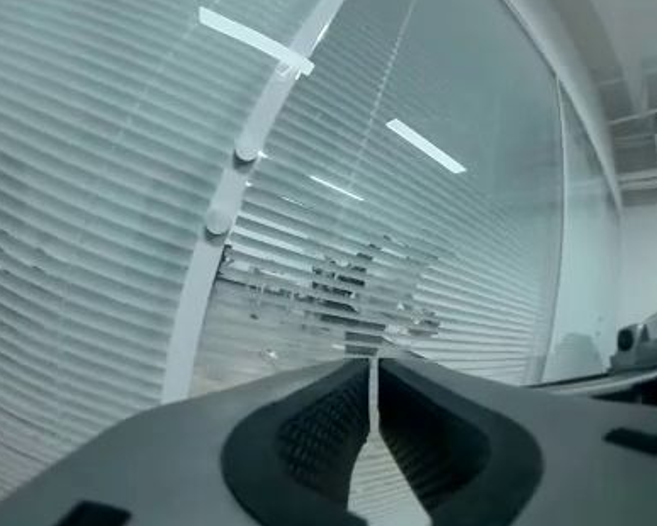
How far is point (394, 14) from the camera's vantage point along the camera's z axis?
0.423 metres

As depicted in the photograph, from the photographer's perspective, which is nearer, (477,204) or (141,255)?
(141,255)

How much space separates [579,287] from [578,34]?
7.578 ft

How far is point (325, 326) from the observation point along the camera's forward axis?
0.420 meters

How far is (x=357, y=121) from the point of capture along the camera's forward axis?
1.364ft

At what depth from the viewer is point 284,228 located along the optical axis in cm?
38.5

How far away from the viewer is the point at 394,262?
1.525 ft

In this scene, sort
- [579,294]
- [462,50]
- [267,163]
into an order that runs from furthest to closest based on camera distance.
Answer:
[579,294] > [462,50] > [267,163]

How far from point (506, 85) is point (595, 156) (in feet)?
4.538

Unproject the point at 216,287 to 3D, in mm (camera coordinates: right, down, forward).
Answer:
(-154, 35, 350)

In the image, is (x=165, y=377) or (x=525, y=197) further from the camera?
(x=525, y=197)

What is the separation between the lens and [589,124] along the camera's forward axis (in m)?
1.084

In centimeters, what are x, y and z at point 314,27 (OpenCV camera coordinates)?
(-3.9, -39.2, 33.1)

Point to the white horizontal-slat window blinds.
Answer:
(31, 185)

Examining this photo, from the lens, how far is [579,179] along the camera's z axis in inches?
36.37

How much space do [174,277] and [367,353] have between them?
33.2cm

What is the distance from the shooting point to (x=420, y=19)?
45.3 cm

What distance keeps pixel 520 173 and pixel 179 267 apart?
0.911 metres
